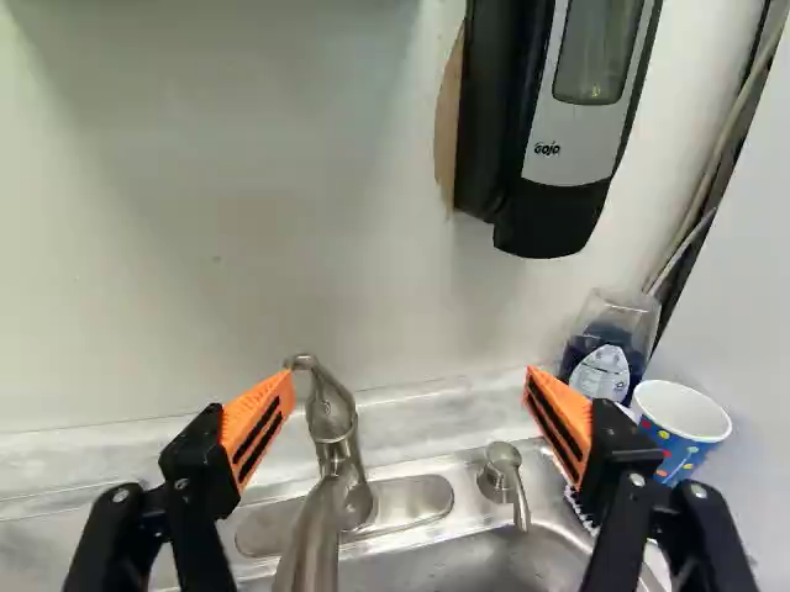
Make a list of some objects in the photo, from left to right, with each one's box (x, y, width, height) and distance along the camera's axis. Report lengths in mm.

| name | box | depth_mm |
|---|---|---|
| stainless steel sink | [0, 439, 668, 153] | 349 |
| metal faucet | [273, 354, 101, 238] | 166 |
| black soap dispenser | [454, 0, 208, 258] | 195 |
| metal faucet | [478, 442, 53, 91] | 372 |
| blue dish soap bottle | [558, 290, 102, 116] | 353 |
| blue paper cup | [632, 380, 100, 106] | 309 |

